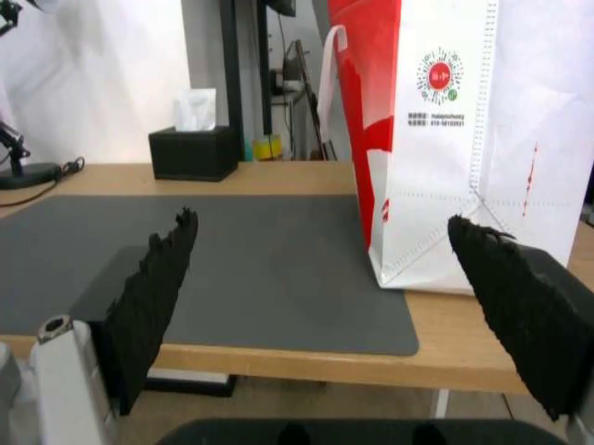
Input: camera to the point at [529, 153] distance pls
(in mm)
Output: About 319 mm.
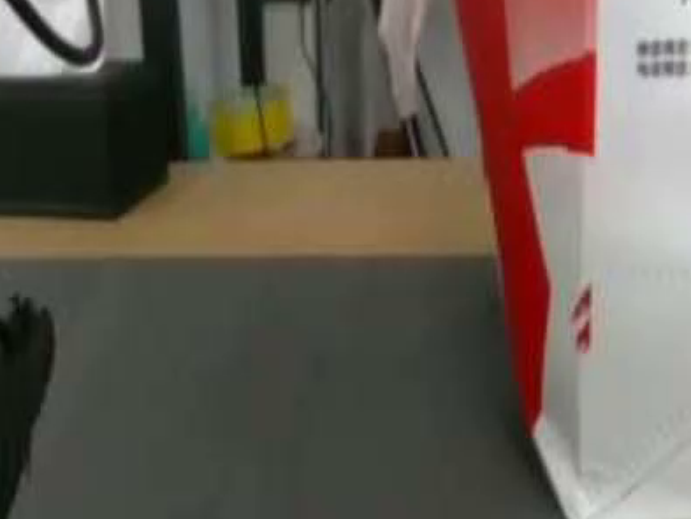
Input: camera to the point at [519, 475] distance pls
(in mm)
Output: About 436 mm.
